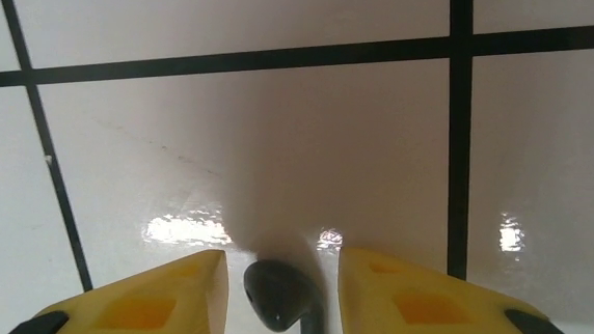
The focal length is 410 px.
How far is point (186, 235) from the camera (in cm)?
10.4
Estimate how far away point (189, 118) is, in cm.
9.4
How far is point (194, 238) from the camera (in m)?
0.104
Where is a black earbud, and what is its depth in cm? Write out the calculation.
Location: (285, 296)
Endpoints: (272, 329), (315, 285)
Size in the image = √((315 - 272)² + (329 - 285)²) = 62 px
Real size ≈ 1.4 cm
Depth = focal length × real size / size in the image = 410 × 1.4 / 62 = 9.3 cm
